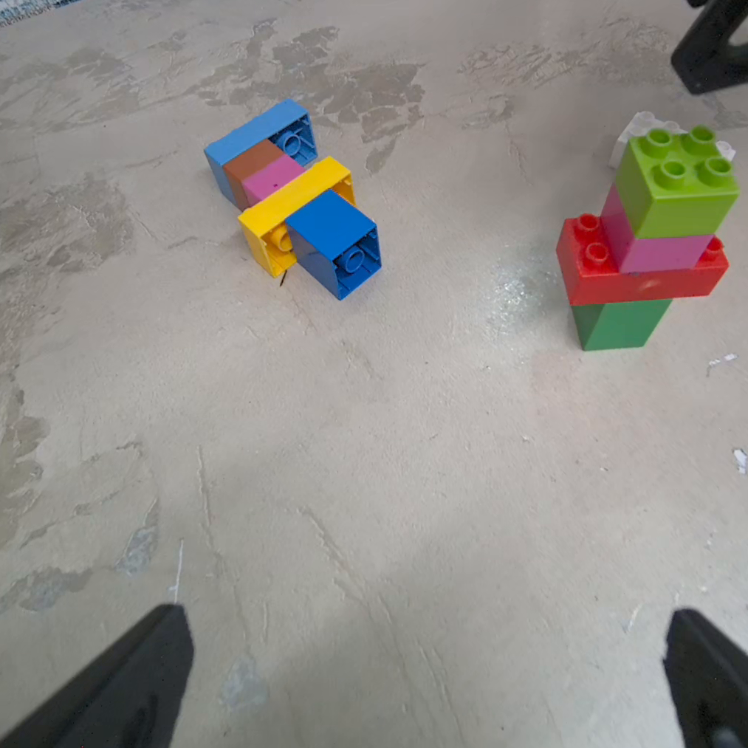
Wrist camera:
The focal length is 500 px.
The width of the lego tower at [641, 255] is 6 cm.
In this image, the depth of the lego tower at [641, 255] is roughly 19 cm.
